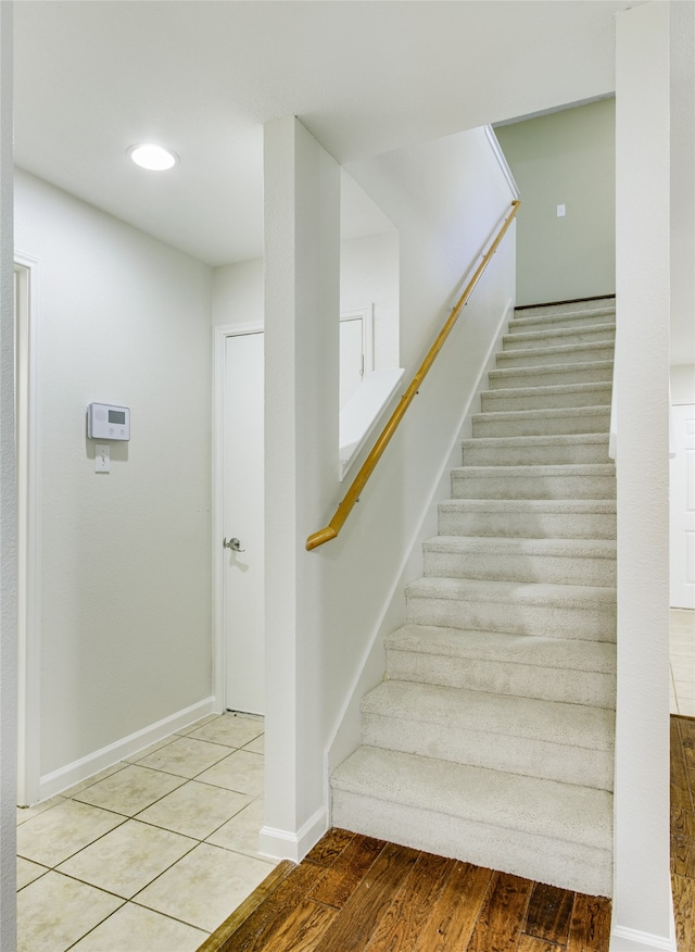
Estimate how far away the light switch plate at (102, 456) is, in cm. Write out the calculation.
Edges: (102, 443), (102, 474)
Actual size ≈ 13.5 cm
Size in pixels = 474 - 443 = 31 px
Focal length ≈ 620 px
Depth = focal length · actual size / size in pixels = 620 · 13.5 / 31 = 270.0 cm
